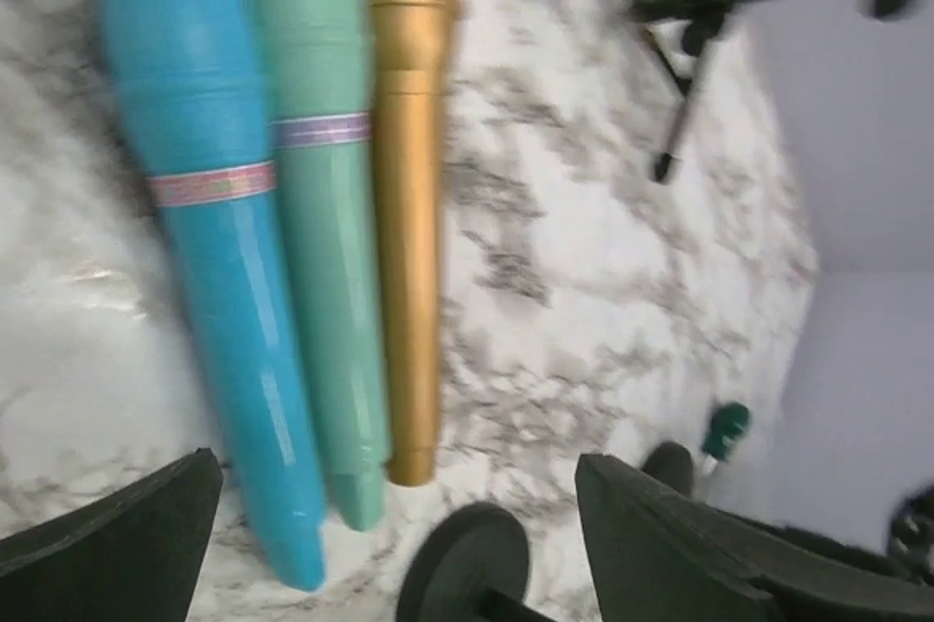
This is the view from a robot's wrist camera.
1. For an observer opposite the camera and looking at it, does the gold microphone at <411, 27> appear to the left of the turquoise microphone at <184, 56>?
yes
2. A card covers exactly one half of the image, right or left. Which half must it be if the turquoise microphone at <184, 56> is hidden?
left
